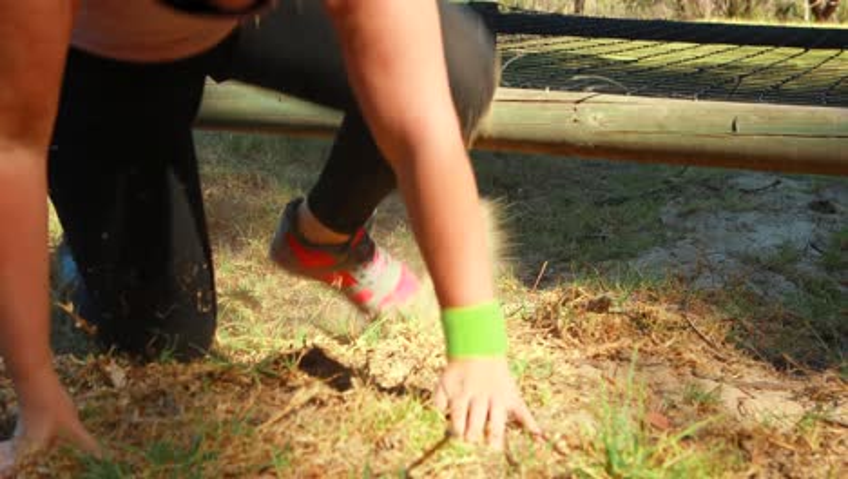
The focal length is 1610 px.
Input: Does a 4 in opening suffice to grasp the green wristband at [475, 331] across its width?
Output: yes
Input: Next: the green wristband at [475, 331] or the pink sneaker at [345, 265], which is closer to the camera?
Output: green wristband
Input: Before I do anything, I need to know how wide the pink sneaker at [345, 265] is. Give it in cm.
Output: 9.7
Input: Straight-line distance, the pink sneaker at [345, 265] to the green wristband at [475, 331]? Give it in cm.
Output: 55.9
